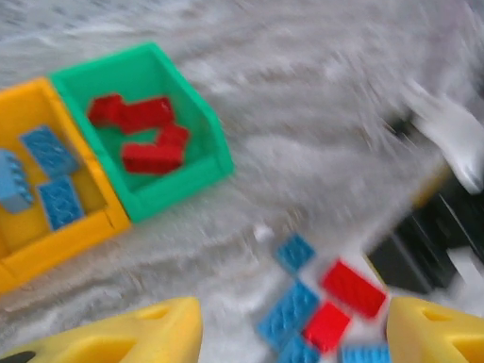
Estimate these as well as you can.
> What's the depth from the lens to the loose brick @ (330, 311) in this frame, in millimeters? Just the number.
347
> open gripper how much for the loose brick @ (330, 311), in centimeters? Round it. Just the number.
3
